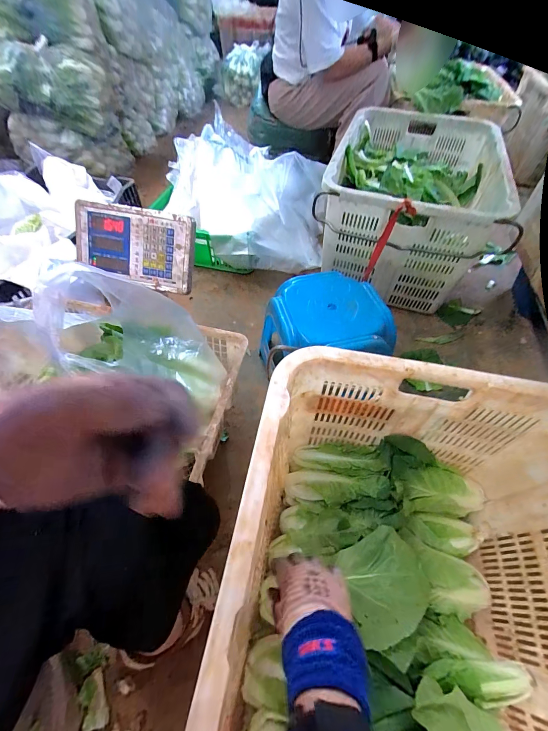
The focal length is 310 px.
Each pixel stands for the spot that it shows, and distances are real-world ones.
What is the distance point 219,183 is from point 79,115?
2.155ft

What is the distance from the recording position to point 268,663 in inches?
17.01

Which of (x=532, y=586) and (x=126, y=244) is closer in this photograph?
(x=532, y=586)

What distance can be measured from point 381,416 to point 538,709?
447 mm

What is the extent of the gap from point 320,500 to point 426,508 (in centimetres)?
20.4

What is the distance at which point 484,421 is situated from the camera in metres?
0.491

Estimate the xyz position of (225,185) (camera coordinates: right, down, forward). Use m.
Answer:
(-0.172, -0.640, 1.095)

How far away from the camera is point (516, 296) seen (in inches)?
41.31

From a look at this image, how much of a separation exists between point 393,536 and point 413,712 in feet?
0.631

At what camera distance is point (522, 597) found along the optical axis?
494mm

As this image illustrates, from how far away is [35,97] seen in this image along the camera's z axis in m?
1.130

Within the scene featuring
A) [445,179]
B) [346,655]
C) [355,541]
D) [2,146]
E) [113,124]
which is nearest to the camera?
[346,655]

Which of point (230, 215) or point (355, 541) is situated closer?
point (355, 541)

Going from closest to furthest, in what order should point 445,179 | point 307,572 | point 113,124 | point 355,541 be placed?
1. point 307,572
2. point 355,541
3. point 445,179
4. point 113,124

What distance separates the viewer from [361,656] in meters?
0.284

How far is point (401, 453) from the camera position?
0.583m

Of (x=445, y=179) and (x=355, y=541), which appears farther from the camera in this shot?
(x=445, y=179)

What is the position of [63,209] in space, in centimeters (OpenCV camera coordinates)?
(-61.4, -45.5, 89.7)

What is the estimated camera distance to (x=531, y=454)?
0.504 metres

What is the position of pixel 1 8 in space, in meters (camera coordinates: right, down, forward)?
(-0.939, -1.230, 1.061)

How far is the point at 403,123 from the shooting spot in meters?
1.140

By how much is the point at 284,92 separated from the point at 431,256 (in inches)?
42.22

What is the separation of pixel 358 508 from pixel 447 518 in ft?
0.632
